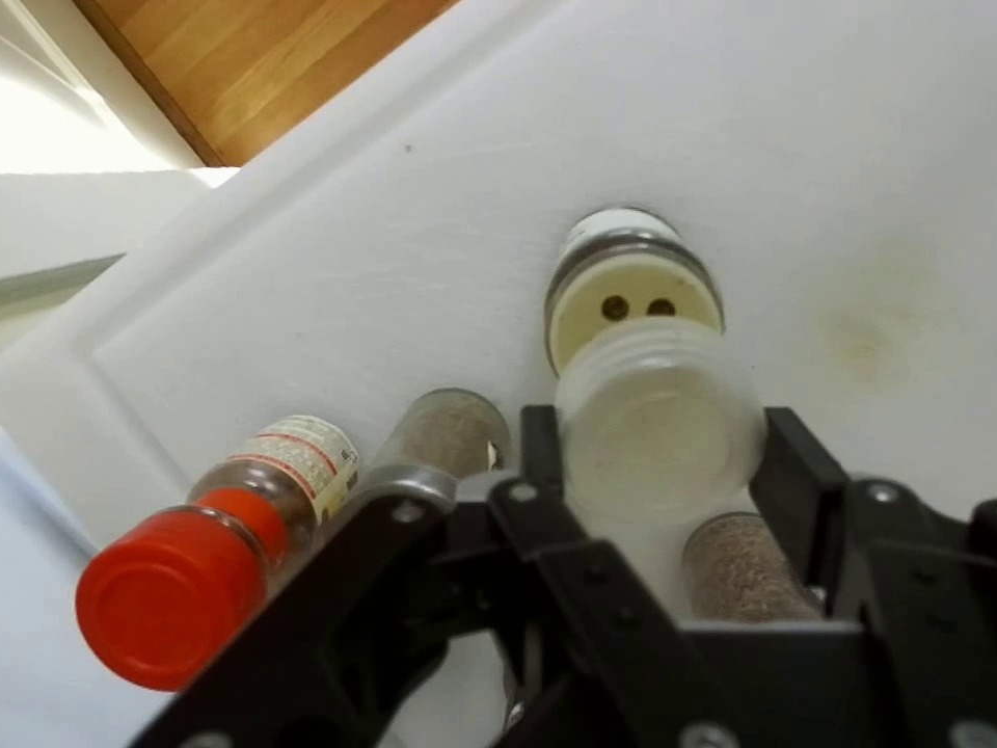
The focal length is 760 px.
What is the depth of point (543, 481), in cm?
13.0
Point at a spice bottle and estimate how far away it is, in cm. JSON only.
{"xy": [179, 583], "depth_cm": 19.7}
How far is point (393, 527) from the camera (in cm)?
11.3
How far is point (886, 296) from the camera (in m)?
0.270
